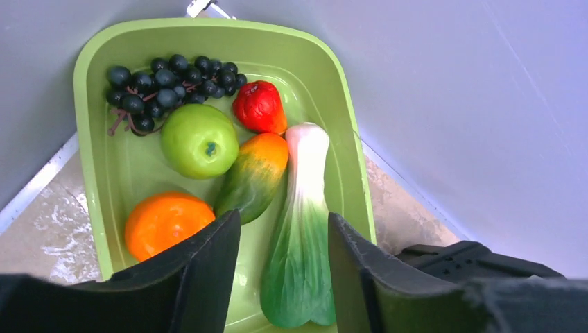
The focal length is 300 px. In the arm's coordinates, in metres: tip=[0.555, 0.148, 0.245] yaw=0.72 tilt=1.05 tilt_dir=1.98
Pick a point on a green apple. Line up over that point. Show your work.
Green apple: pixel (199, 134)
Where the gripper would land: (199, 211)
Gap right in the image ≈ -0.015 m
Gap up in the image ≈ 0.072 m
Image right, in the arm's axes = (cos(yaw), sin(yaw)) = (cos(0.72), sin(0.72)) = (0.752, 0.659)
Image up, in the arm's axes = (-sin(yaw), cos(yaw)) = (-0.659, 0.752)
Move = gap right * image right + gap up * image up = -0.015 * (0.752, 0.659) + 0.072 * (-0.659, 0.752) = (-0.059, 0.044) m
Goal = tip + move = (0.555, 0.148) + (-0.059, 0.044) = (0.496, 0.192) m
Length of the move = sqrt((-0.059)^2 + 0.044^2) = 0.074 m
Lined up before moving (within 0.02 m)? 0.074 >= 0.02, so no
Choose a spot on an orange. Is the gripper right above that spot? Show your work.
Orange: pixel (172, 214)
Where the gripper would land: (199, 211)
Gap right in the image ≈ -0.033 m
Gap up in the image ≈ -0.003 m
Image right, in the arm's axes = (cos(yaw), sin(yaw)) = (cos(0.72), sin(0.72)) = (0.752, 0.659)
Image up, in the arm's axes = (-sin(yaw), cos(yaw)) = (-0.659, 0.752)
Move = gap right * image right + gap up * image up = -0.033 * (0.752, 0.659) + (-0.003) * (-0.659, 0.752) = (-0.023, -0.024) m
Goal = tip + move = (0.555, 0.148) + (-0.023, -0.024) = (0.532, 0.124) m
Length of the move = sqrt((-0.023)^2 + (-0.024)^2) = 0.033 m
Lined up (within 0.02 m)? 0.033 >= 0.02, so no
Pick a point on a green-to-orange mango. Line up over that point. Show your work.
Green-to-orange mango: pixel (254, 175)
Where the gripper would land: (199, 211)
Gap right in the image ≈ 0.048 m
Gap up in the image ≈ 0.039 m
Image right, in the arm's axes = (cos(yaw), sin(yaw)) = (cos(0.72), sin(0.72)) = (0.752, 0.659)
Image up, in the arm's axes = (-sin(yaw), cos(yaw)) = (-0.659, 0.752)
Move = gap right * image right + gap up * image up = 0.048 * (0.752, 0.659) + 0.039 * (-0.659, 0.752) = (0.010, 0.061) m
Goal = tip + move = (0.555, 0.148) + (0.010, 0.061) = (0.565, 0.209) m
Length of the move = sqrt(0.010^2 + 0.061^2) = 0.062 m
Lined up before moving (within 0.02 m)? 0.062 >= 0.02, so no
